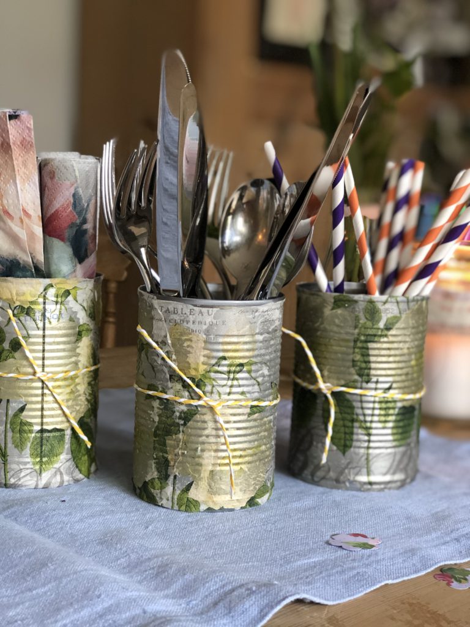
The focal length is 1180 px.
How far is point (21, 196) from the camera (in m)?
0.616
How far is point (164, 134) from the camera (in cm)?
58.4
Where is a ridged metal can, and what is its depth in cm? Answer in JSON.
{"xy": [196, 429], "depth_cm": 61.2}
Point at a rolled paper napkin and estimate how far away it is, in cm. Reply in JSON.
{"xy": [28, 184], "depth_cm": 61.8}
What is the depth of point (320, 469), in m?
0.674
